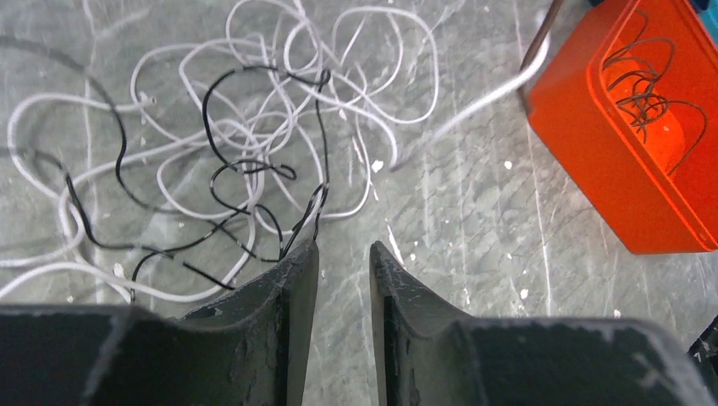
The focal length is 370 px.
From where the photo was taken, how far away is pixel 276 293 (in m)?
0.090

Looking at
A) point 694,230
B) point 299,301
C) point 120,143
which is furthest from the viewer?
point 694,230

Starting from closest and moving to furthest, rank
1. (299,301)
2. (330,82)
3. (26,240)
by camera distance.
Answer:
(299,301) < (26,240) < (330,82)

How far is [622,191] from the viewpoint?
281 mm

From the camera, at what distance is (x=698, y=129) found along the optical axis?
38.0cm

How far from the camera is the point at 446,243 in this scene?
23.8 cm

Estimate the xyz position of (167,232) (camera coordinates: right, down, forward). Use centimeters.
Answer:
(-9.0, 1.3, 17.1)

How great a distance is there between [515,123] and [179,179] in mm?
242

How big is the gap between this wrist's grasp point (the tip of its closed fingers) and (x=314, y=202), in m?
0.061

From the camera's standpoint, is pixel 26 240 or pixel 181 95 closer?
pixel 26 240

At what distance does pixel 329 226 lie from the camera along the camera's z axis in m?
0.205

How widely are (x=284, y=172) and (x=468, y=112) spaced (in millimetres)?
146

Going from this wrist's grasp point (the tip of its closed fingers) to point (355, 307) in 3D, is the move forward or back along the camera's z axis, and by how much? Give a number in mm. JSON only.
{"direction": "forward", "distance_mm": 54}

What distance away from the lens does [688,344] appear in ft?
1.099

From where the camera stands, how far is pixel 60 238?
0.502 ft

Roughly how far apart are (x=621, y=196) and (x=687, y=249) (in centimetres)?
6.4

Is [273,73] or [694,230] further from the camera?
[694,230]

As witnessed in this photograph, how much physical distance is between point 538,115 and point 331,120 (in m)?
0.172

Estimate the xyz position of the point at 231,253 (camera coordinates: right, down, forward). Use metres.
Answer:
(-0.063, 0.024, 0.181)

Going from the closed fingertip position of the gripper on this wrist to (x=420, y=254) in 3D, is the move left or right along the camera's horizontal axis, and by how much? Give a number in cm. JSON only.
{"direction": "right", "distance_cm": 4.5}

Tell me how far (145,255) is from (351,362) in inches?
4.61

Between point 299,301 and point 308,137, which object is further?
point 308,137

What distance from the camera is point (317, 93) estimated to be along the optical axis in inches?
8.51

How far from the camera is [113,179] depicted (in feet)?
0.541

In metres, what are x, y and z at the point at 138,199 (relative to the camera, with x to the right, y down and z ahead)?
(-0.102, -0.003, 0.168)

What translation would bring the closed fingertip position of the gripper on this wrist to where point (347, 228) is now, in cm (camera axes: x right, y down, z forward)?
(0.0, -0.4, 6.0)
